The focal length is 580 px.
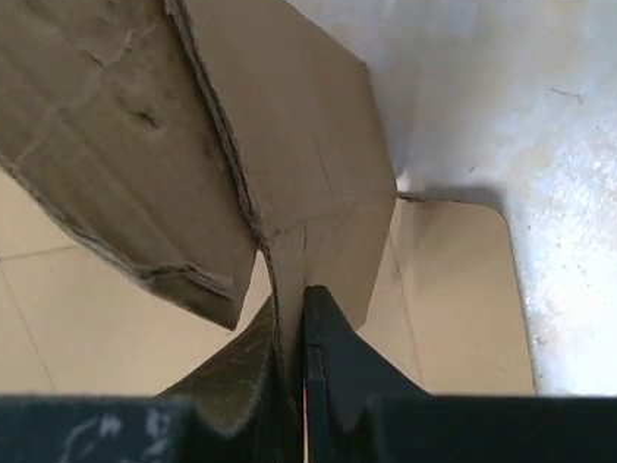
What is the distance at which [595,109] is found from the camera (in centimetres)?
23.3

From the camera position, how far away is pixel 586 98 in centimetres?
23.3

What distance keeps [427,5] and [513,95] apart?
0.174 ft

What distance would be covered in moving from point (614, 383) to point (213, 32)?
0.841 feet

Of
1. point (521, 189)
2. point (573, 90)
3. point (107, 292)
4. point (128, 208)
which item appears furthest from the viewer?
point (107, 292)

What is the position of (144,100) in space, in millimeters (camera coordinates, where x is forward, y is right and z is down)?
(93, -27, -21)

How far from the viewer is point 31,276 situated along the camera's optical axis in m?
0.363

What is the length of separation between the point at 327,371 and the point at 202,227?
3.4 centimetres

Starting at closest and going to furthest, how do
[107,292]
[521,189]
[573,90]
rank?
[573,90], [521,189], [107,292]

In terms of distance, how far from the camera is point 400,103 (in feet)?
0.846

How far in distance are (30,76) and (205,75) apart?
3.0cm

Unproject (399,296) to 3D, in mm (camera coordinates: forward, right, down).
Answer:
(291, 46, 33)

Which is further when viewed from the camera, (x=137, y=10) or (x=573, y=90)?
(x=573, y=90)

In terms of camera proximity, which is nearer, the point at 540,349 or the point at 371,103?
the point at 371,103

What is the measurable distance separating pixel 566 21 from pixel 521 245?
0.098m

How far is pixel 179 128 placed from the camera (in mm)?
98

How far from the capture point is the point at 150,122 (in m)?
0.093

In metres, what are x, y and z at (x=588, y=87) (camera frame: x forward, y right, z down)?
(0.231, 0.114, -0.059)

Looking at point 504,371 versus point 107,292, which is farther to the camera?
point 107,292

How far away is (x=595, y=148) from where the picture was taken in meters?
0.239

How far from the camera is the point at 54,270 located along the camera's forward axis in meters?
0.355

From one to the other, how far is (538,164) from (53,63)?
0.706 ft

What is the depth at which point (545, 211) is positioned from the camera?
254 millimetres
